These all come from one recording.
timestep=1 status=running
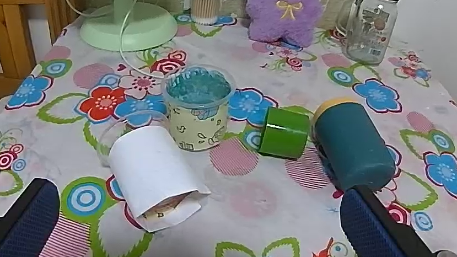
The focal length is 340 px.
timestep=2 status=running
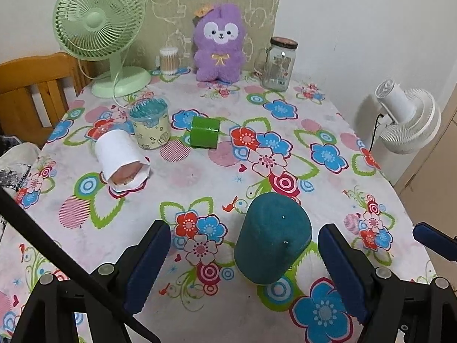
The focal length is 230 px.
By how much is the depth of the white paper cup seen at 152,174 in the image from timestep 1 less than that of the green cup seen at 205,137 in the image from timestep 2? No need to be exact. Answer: 107 millimeters
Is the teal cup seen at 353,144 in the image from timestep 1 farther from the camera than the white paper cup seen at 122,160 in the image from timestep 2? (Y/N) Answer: Y
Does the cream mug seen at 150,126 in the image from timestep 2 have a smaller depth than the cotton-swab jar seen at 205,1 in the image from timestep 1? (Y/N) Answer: Y
